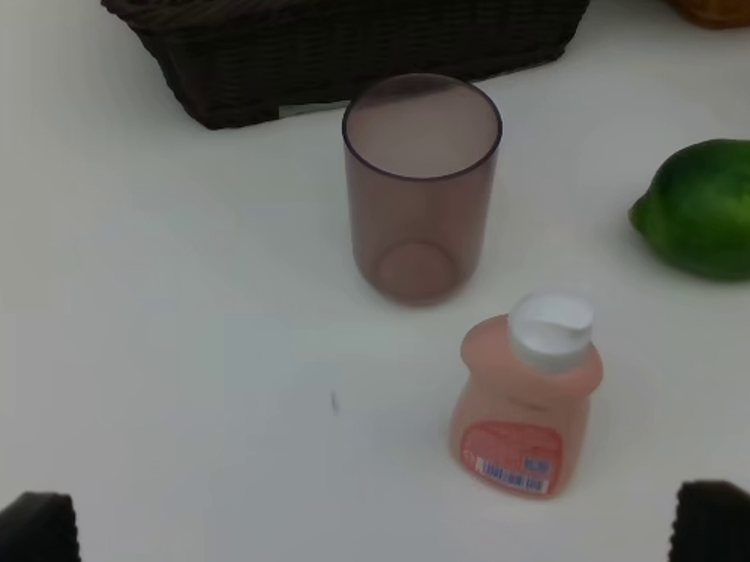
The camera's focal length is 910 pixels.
Determine the physical width of the mauve cup. I need it in centimetres.
Around 6.3cm across.
The mauve cup length? I need it in centimetres.
Approximately 11.4cm.
In the actual world, the pink bottle @ (530, 402) is how far from the mauve cup @ (420, 185)? I need it in centimetres.
approx 10.1cm
Who is nearer to the camera, the mauve cup or the dark brown basket?
The mauve cup is the nearer one.
